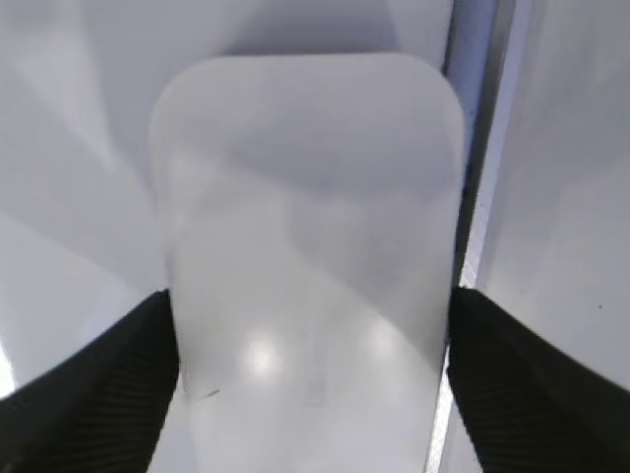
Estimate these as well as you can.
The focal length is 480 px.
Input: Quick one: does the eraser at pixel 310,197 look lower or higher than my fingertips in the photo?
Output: higher
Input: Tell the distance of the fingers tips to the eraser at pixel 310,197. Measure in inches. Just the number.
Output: 1.4
